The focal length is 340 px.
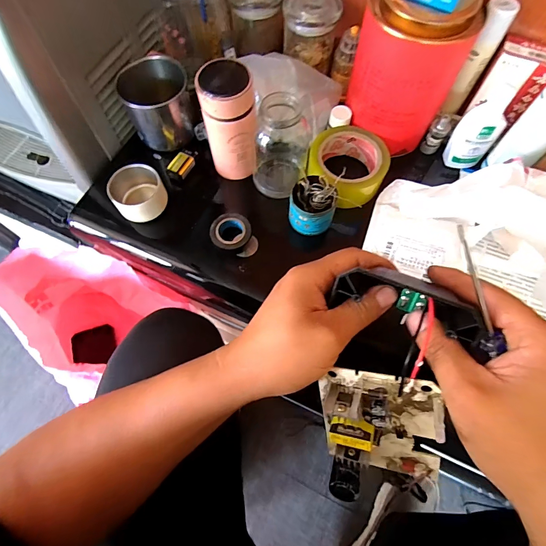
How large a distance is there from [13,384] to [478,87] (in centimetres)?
100.8

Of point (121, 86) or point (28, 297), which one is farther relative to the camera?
point (28, 297)

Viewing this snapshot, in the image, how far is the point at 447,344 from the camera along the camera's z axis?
0.21 meters

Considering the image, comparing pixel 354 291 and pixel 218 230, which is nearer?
pixel 354 291

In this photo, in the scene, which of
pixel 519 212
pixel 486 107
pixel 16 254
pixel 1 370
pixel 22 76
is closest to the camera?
pixel 519 212

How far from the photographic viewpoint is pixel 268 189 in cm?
47.1

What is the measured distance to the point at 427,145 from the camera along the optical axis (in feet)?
1.62

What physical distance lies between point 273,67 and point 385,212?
0.809 ft

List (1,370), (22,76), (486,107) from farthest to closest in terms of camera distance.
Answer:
(1,370), (486,107), (22,76)

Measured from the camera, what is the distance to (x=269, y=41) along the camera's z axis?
0.51 metres

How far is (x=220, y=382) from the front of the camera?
0.23 metres

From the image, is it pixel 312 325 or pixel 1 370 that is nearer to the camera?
pixel 312 325

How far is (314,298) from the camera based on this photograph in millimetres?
233

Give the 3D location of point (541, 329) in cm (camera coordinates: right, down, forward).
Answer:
(14.4, 3.0, 18.1)

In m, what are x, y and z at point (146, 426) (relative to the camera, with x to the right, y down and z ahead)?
(-0.087, 0.105, 0.231)

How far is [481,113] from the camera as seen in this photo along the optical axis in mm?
423

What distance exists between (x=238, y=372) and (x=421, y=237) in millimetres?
308

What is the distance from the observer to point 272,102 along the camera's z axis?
384 mm

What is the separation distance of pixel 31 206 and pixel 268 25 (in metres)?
0.48

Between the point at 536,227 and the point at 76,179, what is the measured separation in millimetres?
564

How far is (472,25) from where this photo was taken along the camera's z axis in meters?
0.36

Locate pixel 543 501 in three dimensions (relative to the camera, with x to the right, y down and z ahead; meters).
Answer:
(0.133, 0.112, 0.166)

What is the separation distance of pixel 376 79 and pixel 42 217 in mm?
550
